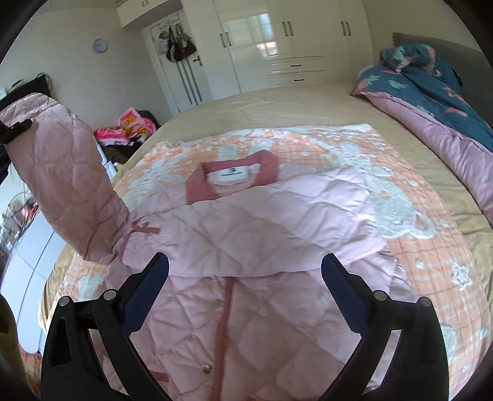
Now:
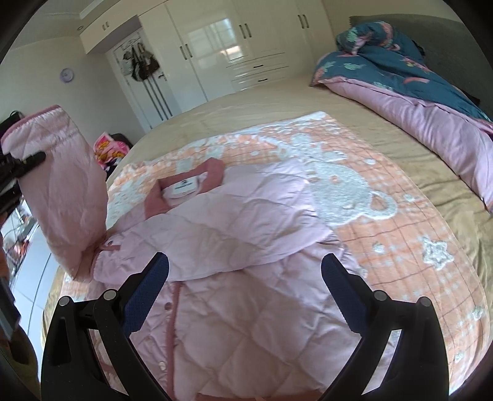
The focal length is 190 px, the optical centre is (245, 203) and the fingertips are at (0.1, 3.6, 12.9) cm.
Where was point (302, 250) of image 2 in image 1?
[364, 257]
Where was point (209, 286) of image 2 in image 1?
[269, 285]
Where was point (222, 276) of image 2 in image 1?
[284, 276]
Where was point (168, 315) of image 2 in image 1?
[218, 313]
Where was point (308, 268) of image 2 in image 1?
[370, 275]
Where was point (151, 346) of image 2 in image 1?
[195, 347]
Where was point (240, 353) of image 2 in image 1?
[304, 356]
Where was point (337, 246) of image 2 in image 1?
[391, 257]
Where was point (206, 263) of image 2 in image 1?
[271, 261]
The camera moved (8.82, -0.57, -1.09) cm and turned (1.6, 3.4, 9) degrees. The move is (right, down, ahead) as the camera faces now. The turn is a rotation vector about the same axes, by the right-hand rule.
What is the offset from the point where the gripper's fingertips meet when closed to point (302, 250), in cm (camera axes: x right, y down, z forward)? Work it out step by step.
Match in image 1: (364, 257)
Lens distortion: too large to triangulate
Depth by eye ≈ 23.5 cm
Right of the camera ≈ 7.5 cm
Down from the camera ≈ 6.1 cm
Offset = (right, down, depth) - fingertips = (7.5, 6.1, 23.5) - (0.1, 3.6, 12.9) = (7.4, 2.5, 10.6) cm
If I closed now, would that point be between the fingertips? no
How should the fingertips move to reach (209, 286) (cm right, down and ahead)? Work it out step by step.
Match in image 1: (269, 285)
Lens distortion: too large to triangulate
Depth by eye ≈ 25.2 cm
Right of the camera ≈ -5.2 cm
Down from the camera ≈ 12.0 cm
Offset = (right, down, depth) - fingertips = (-5.2, 12.0, 25.2) - (0.1, 3.6, 12.9) = (-5.3, 8.4, 12.3) cm
If I closed now, would that point be between the fingertips? no
